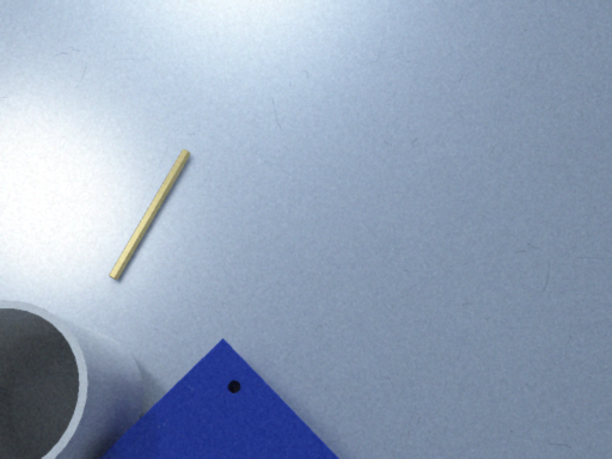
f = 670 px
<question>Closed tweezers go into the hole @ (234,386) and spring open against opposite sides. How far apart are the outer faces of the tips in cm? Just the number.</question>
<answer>0.5</answer>
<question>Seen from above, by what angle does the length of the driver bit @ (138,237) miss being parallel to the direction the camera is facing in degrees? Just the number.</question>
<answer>25</answer>
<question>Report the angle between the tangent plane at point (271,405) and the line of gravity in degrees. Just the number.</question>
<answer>90</answer>
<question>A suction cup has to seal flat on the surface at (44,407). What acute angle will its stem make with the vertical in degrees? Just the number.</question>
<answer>0</answer>
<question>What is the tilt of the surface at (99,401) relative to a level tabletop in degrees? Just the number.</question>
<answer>90</answer>
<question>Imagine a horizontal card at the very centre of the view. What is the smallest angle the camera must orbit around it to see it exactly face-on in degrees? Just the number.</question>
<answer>16</answer>
